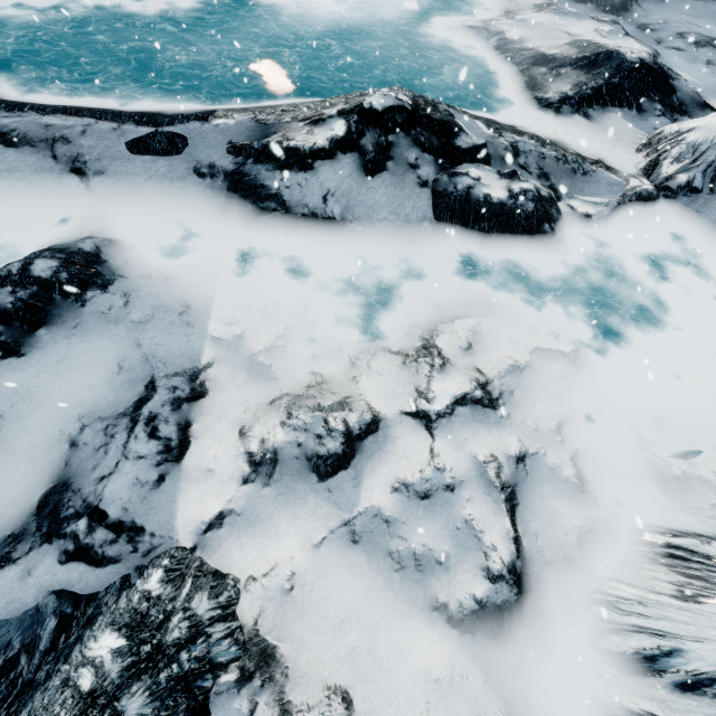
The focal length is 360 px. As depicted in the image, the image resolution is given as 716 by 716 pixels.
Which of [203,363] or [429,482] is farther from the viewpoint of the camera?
[203,363]

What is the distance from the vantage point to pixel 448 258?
5.35 m

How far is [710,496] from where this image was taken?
3.68 metres

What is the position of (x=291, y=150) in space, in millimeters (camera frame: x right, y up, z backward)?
(-997, 3107, -5359)

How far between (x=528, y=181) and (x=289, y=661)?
257 inches

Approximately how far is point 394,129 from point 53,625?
22.0 feet

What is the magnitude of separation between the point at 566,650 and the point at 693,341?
14.5 ft

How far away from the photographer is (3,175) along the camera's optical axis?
4.97 metres

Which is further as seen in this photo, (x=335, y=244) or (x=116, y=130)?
(x=116, y=130)

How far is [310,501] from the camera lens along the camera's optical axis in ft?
10.3

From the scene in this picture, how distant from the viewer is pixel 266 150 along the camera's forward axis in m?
5.41

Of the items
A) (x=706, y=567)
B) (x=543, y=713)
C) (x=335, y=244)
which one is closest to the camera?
(x=543, y=713)

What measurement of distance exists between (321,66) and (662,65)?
8328 mm

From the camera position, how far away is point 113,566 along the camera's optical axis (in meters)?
2.64

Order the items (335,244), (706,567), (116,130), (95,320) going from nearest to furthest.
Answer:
(706,567) < (95,320) < (335,244) < (116,130)

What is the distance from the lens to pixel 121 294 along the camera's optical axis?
4.07 meters

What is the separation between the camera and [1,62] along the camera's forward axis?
7.09 m

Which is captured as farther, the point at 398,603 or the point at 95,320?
the point at 95,320

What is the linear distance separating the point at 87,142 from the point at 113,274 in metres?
2.74

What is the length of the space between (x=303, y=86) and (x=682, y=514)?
9.85 metres

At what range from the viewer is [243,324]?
4.13 metres

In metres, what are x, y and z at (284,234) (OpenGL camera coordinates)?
(-1.05, 1.78, -5.14)

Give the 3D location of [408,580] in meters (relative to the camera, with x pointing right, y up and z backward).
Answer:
(0.42, -1.83, -2.95)
